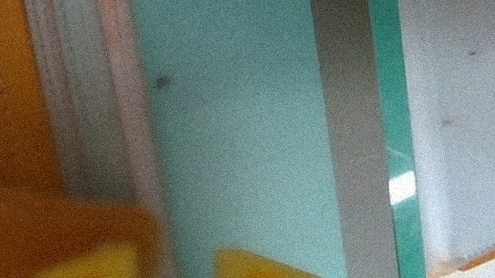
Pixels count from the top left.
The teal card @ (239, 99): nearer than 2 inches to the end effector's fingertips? Yes
